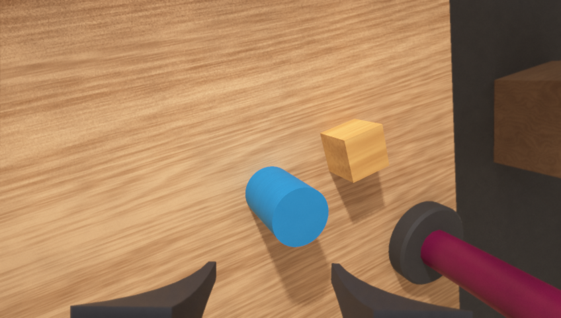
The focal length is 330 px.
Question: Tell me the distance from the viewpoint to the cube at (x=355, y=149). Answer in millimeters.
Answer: 258

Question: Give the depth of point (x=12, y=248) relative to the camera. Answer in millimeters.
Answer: 212

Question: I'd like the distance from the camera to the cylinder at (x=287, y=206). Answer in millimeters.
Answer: 219

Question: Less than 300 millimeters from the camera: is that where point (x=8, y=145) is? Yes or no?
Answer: yes

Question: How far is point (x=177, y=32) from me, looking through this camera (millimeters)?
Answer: 223

